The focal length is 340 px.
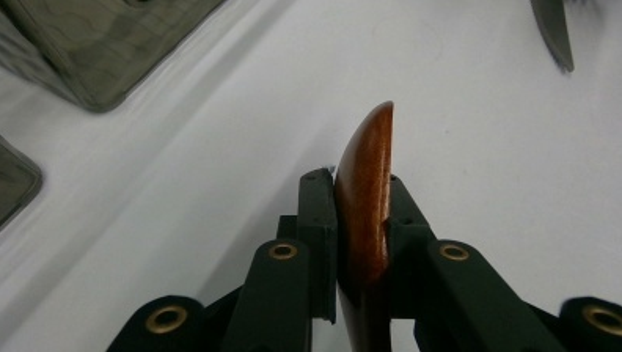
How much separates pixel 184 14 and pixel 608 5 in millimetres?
266

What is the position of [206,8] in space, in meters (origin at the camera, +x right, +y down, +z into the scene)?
(-0.053, -0.085, 0.173)

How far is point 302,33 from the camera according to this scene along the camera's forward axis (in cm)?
18.6

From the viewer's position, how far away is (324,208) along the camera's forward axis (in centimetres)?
8.6

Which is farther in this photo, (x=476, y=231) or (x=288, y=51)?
(x=288, y=51)

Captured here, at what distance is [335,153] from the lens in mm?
154

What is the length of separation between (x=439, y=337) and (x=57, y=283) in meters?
0.127

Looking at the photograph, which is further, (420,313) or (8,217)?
(8,217)

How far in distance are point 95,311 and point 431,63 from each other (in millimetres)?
188

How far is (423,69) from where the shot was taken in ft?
0.595

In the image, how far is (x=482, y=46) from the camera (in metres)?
0.194

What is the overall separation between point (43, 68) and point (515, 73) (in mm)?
224

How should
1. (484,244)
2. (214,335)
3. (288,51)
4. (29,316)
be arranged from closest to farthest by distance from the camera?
(214,335) < (29,316) < (484,244) < (288,51)

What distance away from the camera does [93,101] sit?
0.144m

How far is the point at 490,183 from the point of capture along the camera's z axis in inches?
6.05

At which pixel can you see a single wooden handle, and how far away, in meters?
(368,184), 0.082 meters

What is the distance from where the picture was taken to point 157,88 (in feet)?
0.527

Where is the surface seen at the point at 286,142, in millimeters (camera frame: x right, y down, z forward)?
(-11, -15, 154)
